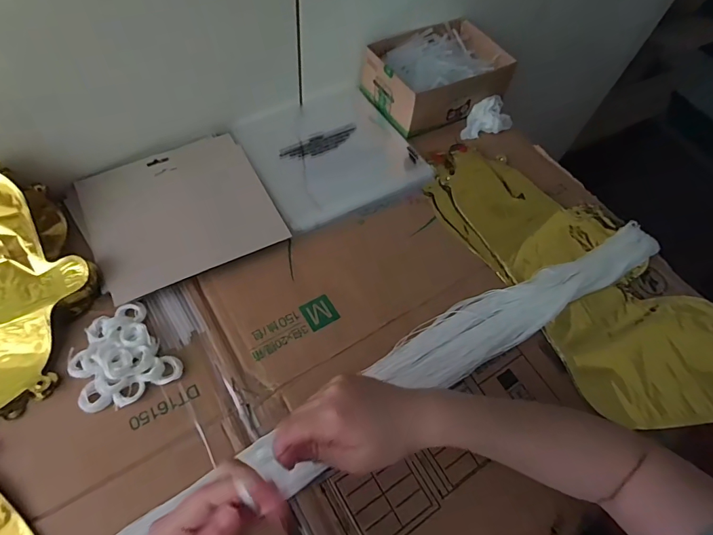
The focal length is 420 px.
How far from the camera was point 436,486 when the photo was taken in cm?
38.4

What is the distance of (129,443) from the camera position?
37.5cm

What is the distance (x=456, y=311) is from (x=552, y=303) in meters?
0.114

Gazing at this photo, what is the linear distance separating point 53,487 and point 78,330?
0.142 meters

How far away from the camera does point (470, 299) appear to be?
0.467m

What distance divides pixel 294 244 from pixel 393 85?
10.38 inches

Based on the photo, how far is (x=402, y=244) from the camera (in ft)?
1.664

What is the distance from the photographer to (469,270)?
0.496 m

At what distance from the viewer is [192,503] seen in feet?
0.772

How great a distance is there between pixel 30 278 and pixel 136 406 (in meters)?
0.171

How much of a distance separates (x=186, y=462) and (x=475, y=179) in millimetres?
462

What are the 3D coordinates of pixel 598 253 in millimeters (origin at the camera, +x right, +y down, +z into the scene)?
(297, -17, 513)

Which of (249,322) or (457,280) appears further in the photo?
(457,280)

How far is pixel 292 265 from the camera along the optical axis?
480 millimetres

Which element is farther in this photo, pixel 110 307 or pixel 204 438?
pixel 110 307

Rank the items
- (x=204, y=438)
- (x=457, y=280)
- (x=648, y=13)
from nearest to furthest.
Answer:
(x=204, y=438) → (x=457, y=280) → (x=648, y=13)

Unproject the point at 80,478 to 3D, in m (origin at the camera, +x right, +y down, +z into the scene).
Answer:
(-0.238, 0.182, 0.358)

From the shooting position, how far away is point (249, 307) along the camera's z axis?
0.448m

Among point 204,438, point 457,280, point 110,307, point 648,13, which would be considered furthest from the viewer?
point 648,13

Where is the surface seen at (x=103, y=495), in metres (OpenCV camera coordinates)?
(-0.217, 0.195, 0.355)

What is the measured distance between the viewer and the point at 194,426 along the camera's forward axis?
0.383m

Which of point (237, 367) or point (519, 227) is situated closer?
point (237, 367)

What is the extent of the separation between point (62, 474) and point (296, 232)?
31.9cm
